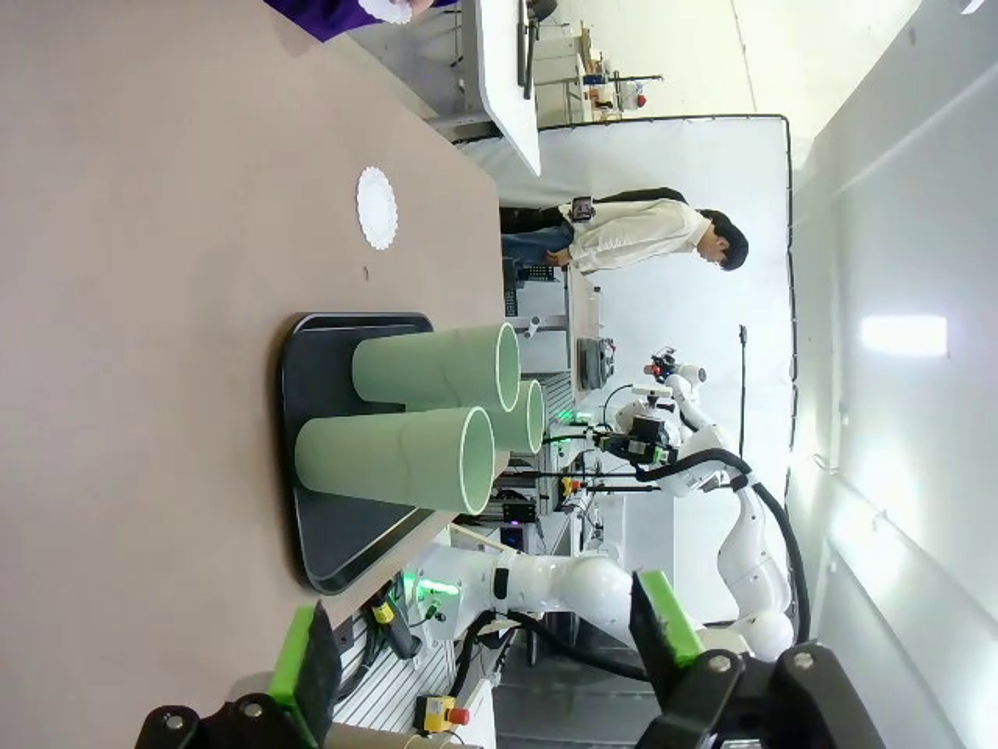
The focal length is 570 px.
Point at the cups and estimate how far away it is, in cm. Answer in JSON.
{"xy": [398, 456], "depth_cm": 42.0}
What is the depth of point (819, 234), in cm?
387.1
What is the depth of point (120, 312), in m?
0.29
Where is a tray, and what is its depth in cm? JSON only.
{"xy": [336, 553], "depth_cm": 53.9}
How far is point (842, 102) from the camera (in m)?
3.31
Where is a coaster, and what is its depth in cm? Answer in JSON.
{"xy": [378, 208], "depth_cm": 64.0}
